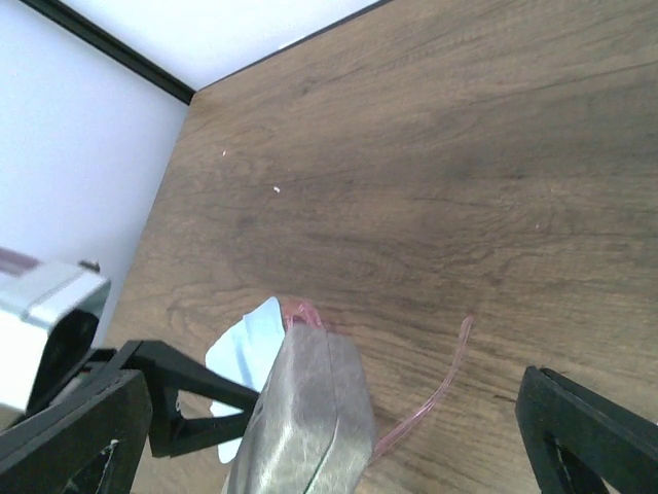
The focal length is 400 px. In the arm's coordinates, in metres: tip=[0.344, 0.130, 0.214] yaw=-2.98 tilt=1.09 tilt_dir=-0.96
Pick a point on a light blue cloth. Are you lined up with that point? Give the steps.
Light blue cloth: pixel (243, 355)
Going straight down, the gripper lands at: (556, 430)
Gap right in the image ≈ -0.299 m
Gap up in the image ≈ 0.086 m
Image right, in the arm's axes = (cos(yaw), sin(yaw)) = (cos(-2.98), sin(-2.98)) = (-0.987, -0.161)
Image up, in the arm's axes = (-sin(yaw), cos(yaw)) = (0.161, -0.987)
Move = gap right × image right + gap up × image up = -0.299 × (-0.987, -0.161) + 0.086 × (0.161, -0.987) = (0.309, -0.037) m
Target = tip + move = (0.344, 0.130) + (0.309, -0.037) = (0.653, 0.093) m
Distance to move = √(0.309² + (-0.037)²) = 0.311 m
Lined up (within 0.02 m)? 0.311 ≥ 0.02, so no
